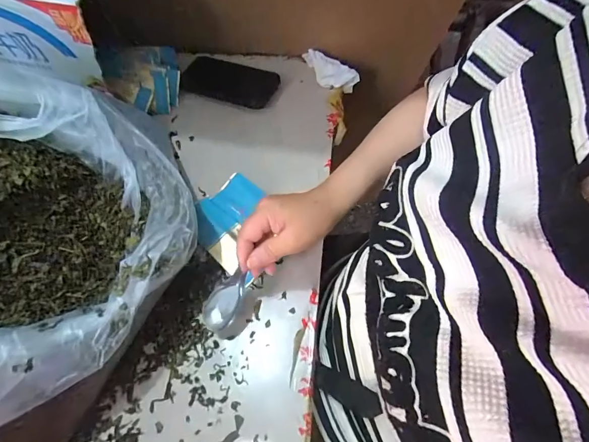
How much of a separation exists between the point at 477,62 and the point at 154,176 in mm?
331

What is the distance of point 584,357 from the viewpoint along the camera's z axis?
157 millimetres

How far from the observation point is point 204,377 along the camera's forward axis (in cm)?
38.6

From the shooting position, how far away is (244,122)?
0.563 meters

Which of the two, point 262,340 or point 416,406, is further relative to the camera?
point 262,340

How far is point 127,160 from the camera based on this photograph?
1.281 feet

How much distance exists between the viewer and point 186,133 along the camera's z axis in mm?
550

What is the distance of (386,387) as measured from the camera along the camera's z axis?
0.244m

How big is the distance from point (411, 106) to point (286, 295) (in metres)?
0.259

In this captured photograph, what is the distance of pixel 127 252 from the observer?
392 millimetres

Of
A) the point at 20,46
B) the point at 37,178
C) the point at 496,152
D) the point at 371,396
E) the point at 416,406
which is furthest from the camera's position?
the point at 20,46

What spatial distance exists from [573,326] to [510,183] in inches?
3.58

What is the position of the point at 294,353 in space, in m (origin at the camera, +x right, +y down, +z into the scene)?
(0.000, 0.146, 0.394)

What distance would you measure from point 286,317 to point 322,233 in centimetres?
11.9

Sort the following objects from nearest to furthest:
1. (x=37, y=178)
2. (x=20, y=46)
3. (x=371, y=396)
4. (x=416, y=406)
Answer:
1. (x=416, y=406)
2. (x=371, y=396)
3. (x=37, y=178)
4. (x=20, y=46)

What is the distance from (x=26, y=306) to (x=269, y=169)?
0.328 m

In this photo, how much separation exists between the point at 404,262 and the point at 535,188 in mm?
98

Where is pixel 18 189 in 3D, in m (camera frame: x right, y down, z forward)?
(-0.265, -0.030, 0.342)

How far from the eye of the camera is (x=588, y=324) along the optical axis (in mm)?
168

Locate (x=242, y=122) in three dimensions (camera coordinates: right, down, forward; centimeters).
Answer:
(-8.2, -15.6, 56.4)

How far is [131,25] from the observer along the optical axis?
523mm

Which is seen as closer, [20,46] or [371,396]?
[371,396]
